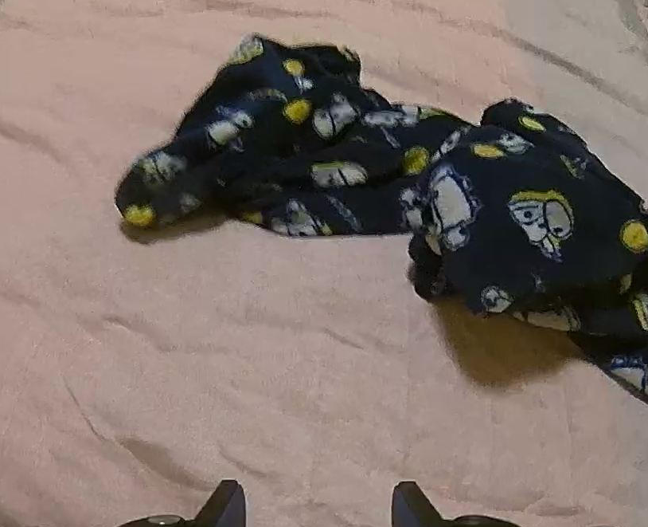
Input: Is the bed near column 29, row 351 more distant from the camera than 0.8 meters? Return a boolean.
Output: false
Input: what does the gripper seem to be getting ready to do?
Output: pick up or fold some fabric
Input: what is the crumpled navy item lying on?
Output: a pinkish sheet
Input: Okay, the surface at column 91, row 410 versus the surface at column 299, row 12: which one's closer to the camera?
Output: surface at column 91, row 410
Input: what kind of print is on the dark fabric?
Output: it has white cartoon-like figures and yellow dots scattered over it.
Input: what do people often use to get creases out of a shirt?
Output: an iron
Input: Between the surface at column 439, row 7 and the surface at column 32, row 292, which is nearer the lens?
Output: surface at column 32, row 292
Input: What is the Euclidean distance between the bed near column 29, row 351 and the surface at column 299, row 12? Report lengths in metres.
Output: 0.571
